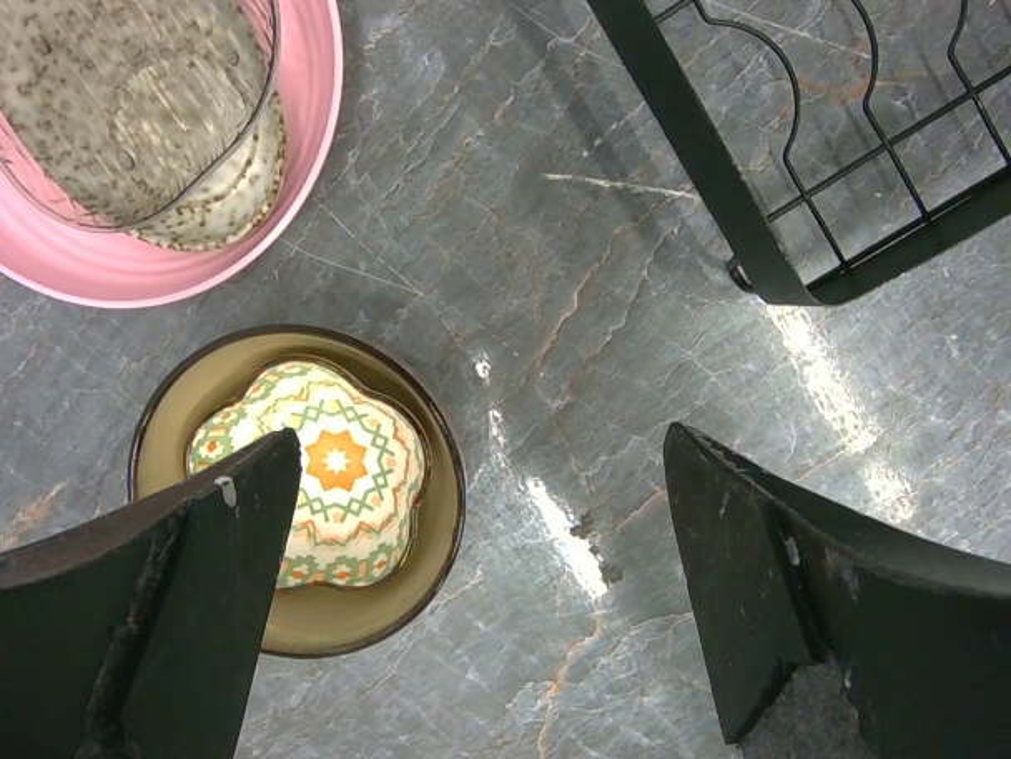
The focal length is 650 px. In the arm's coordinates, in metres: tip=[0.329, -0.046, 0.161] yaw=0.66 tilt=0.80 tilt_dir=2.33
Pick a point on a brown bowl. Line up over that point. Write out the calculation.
Brown bowl: at (315, 621)
Where the gripper would land: (519, 376)
Error right in the image ~ -0.078 m
Error up in the image ~ -0.092 m
Image right, in the arm's axes = (cos(yaw), sin(yaw)) = (cos(0.66), sin(0.66)) = (0.790, 0.613)
Image up, in the arm's axes = (-sin(yaw), cos(yaw)) = (-0.613, 0.790)
Move = error right * image right + error up * image up = -0.078 * (0.790, 0.613) + (-0.092) * (-0.613, 0.790) = (-0.005, -0.120) m
Goal = tip + move = (0.329, -0.046) + (-0.005, -0.120) = (0.324, -0.166) m
Length of the move = sqrt((-0.005)**2 + (-0.120)**2) = 0.120 m
Lined up to begin with (within 0.02 m)? 0.120 >= 0.02, so no
